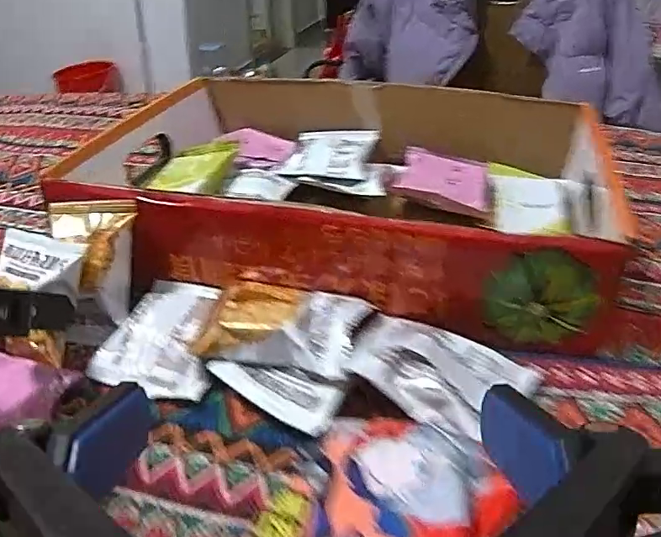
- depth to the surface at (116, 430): 11.1cm
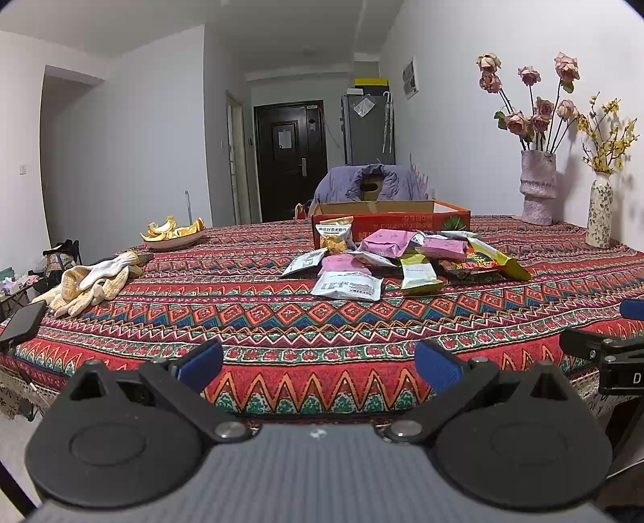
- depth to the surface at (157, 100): 251.3cm
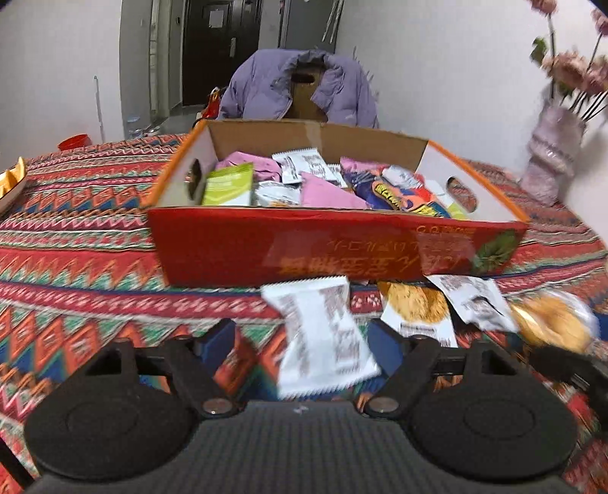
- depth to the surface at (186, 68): 349.9cm
